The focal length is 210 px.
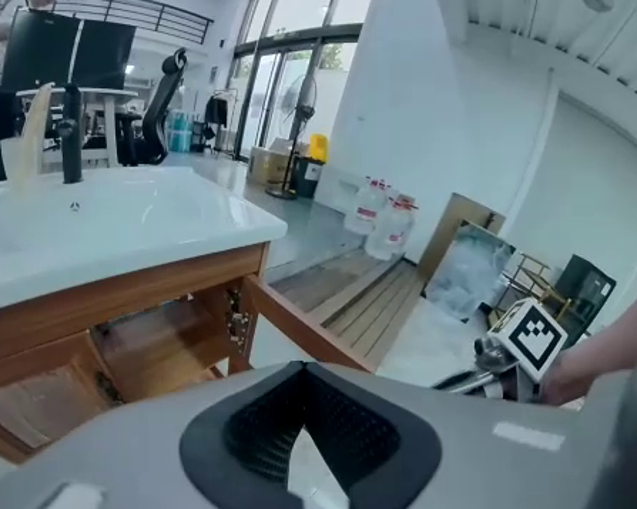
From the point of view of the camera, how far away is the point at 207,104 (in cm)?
394.3

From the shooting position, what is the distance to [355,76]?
238.4cm

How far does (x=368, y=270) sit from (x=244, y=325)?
135.0 centimetres

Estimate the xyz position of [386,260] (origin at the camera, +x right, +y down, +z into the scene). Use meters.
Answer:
(0.629, 0.050, 1.939)

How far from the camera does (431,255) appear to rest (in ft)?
7.62

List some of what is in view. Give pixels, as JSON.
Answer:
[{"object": "cabinet", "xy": [54, 322]}]

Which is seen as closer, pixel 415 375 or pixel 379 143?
pixel 415 375

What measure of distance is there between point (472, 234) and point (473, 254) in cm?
16.7

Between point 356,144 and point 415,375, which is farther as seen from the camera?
point 356,144

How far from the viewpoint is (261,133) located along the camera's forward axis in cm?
381.3

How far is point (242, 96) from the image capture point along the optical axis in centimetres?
391.1

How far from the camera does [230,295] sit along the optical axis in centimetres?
41.4

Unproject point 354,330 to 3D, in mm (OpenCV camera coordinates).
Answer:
(195, 406, 1114)

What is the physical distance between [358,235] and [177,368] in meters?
1.87

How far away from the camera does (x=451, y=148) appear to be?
2023 mm

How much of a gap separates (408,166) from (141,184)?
2.58 metres

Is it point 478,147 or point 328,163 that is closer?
point 478,147

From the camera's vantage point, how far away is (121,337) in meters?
0.37
